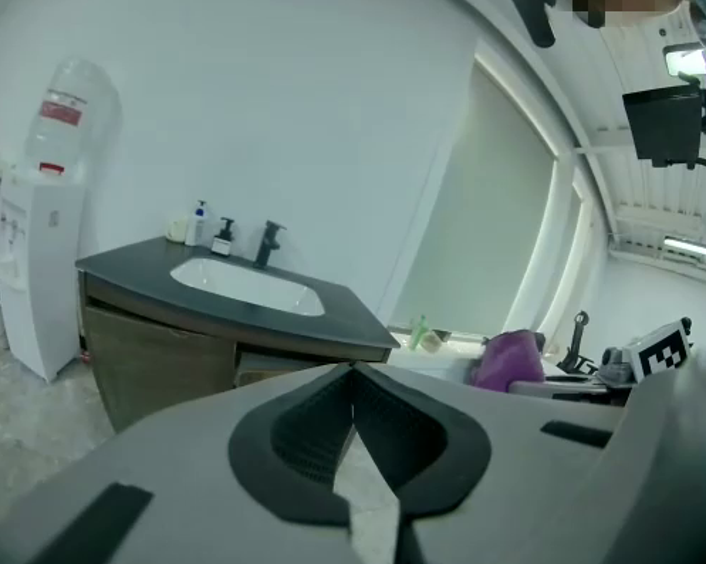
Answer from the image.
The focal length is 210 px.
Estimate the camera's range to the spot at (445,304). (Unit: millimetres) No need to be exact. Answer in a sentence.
The depth of the spot at (445,304) is 1541 mm.

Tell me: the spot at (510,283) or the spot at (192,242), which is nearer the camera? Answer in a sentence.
For the spot at (510,283) versus the spot at (192,242), closer to the camera is the spot at (192,242).

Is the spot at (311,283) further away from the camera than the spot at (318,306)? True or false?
True

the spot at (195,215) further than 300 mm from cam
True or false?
True

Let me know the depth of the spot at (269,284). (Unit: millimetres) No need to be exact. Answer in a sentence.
The distance from the camera to the spot at (269,284) is 767 mm.

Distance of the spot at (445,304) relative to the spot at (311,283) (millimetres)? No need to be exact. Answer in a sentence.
As the crow flies, the spot at (311,283) to the spot at (445,304) is 1092 mm.

